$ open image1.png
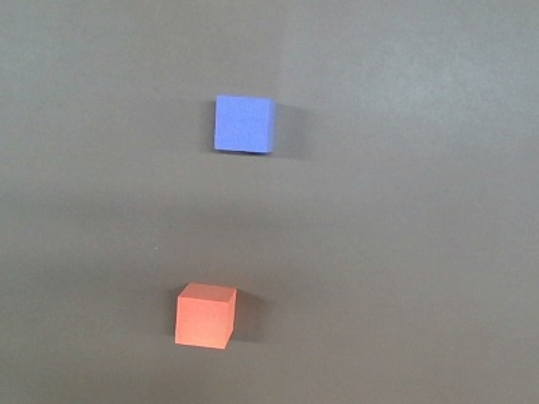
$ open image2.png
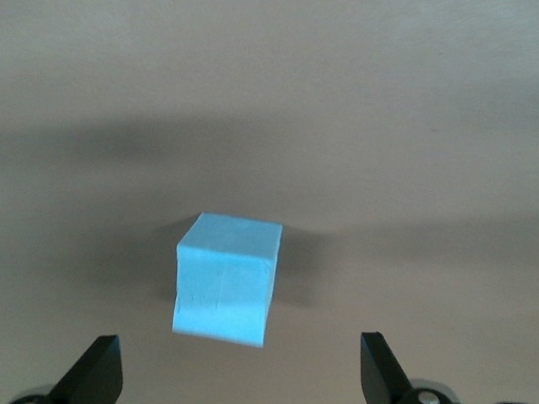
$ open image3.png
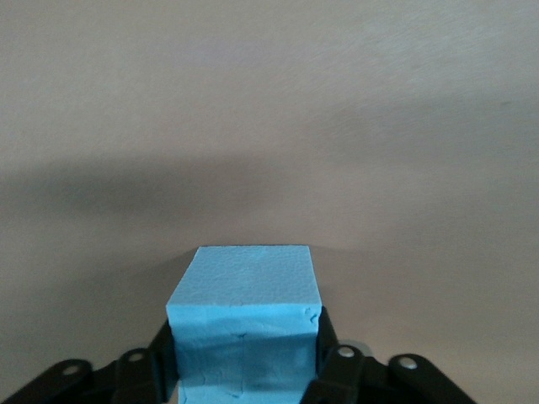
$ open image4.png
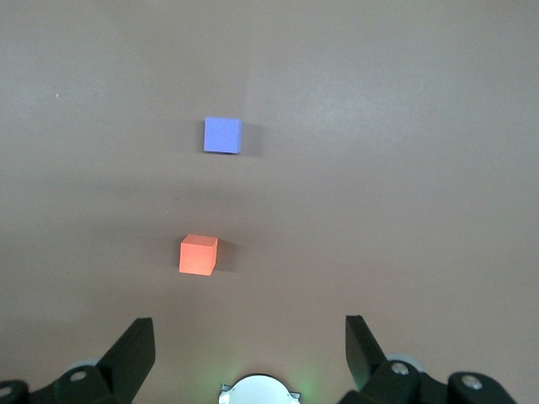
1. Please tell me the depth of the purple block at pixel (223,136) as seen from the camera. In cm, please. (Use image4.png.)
58.5
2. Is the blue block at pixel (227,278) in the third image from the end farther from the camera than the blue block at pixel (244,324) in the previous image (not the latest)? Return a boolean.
True
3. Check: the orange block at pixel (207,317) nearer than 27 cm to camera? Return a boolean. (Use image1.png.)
False
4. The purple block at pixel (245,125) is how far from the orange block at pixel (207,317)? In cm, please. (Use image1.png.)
23.3
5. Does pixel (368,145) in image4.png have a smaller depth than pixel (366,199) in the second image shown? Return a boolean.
False
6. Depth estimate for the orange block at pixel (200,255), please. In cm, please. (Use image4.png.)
63.1
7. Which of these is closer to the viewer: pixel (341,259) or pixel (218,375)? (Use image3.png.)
pixel (218,375)
